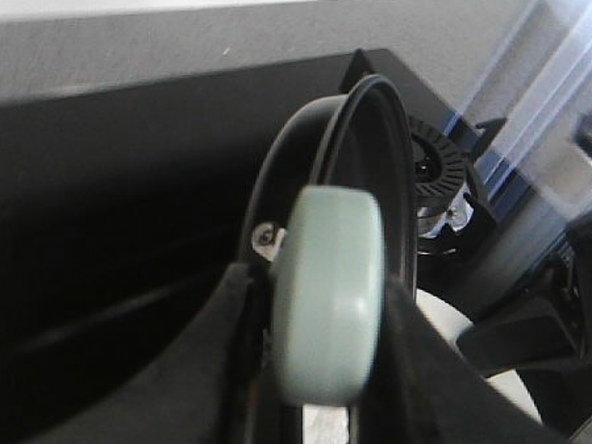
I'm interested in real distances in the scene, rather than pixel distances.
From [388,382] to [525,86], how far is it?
800 mm

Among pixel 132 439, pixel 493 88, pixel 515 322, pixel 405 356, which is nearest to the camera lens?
pixel 132 439

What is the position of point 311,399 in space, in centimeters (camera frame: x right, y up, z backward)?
(0.2, -2.7, -10.0)

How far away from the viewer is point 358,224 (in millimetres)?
106

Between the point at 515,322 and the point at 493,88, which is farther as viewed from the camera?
the point at 493,88

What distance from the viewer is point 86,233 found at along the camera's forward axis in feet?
1.40

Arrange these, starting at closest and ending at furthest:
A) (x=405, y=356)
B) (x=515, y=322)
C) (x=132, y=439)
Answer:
(x=132, y=439) → (x=405, y=356) → (x=515, y=322)

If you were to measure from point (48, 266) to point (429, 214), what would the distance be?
285mm

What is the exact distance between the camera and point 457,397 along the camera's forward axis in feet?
0.26

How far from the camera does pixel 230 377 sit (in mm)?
85

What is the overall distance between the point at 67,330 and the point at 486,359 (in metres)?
0.24

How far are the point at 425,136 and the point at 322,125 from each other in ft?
1.36

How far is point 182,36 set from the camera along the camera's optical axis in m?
0.63

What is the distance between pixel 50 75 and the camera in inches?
20.71

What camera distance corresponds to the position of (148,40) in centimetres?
60.4

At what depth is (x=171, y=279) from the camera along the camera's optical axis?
1.392 ft

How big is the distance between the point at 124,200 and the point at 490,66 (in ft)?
1.81

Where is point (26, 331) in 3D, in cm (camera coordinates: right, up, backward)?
(-15.0, -6.0, -37.5)

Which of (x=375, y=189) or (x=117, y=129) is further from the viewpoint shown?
(x=117, y=129)

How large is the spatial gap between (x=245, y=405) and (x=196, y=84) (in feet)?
1.69

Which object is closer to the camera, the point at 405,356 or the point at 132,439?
the point at 132,439

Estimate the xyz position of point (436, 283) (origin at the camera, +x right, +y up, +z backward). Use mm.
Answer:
(110, -48, -507)

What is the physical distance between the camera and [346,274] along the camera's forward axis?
10.0 centimetres
